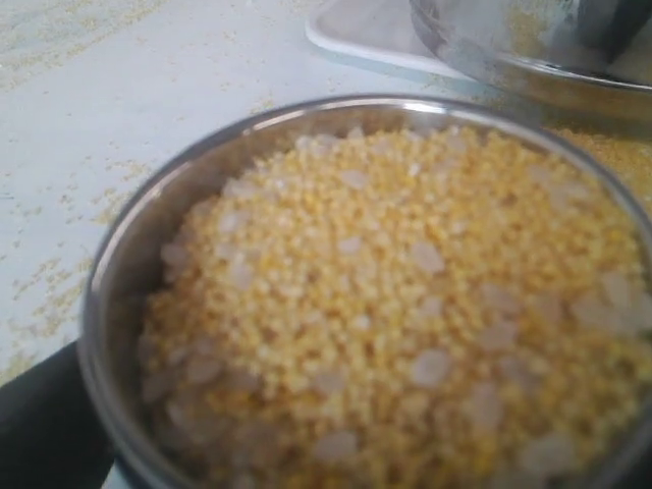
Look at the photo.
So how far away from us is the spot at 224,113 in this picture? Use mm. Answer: 230 mm.
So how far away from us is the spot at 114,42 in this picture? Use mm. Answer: 292 mm.
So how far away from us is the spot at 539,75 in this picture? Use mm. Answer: 186 mm.
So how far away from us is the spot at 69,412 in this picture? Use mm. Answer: 91 mm.
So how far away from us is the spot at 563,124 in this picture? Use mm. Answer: 203 mm.
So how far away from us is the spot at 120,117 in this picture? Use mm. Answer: 232 mm.
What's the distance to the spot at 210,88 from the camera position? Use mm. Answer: 248 mm.
